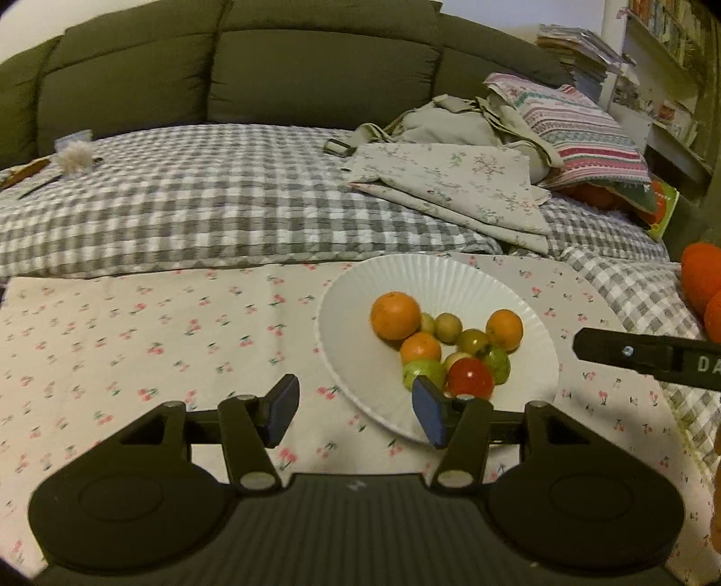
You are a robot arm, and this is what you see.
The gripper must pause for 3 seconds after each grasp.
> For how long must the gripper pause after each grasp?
3 seconds
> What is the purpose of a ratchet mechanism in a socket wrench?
It permits the handle to swing back freely while driving the fastener in only one direction.
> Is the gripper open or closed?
Open
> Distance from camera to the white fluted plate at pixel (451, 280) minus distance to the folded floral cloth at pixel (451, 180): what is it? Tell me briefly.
Around -16.6cm, I think.
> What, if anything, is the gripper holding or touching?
Nothing
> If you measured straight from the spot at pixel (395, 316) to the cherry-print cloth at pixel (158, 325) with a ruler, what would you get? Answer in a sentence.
My estimate is 22.3cm.
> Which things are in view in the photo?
Plate, round fruits, patterned tablecloth, sofa, cushions, folded cloths, books
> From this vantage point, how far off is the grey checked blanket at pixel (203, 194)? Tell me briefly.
About 36.2cm.
